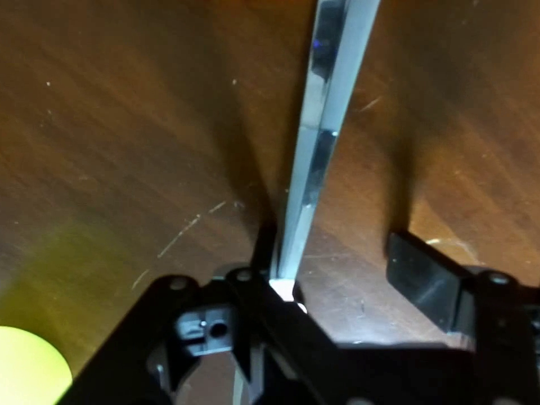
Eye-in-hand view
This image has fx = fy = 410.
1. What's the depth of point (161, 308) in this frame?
It's 4.2 in away.
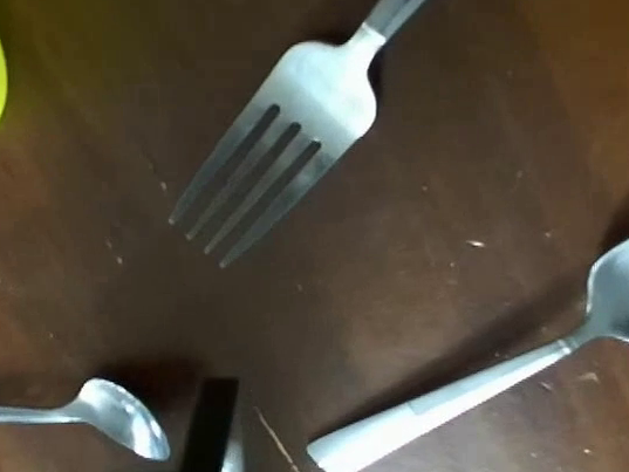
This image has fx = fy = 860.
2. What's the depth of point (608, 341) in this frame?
It's 9.1 in away.
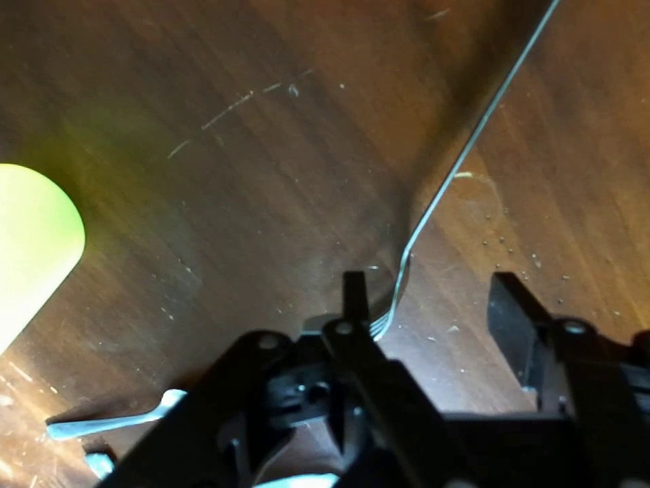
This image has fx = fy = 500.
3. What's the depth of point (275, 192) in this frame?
It's 8.6 in away.
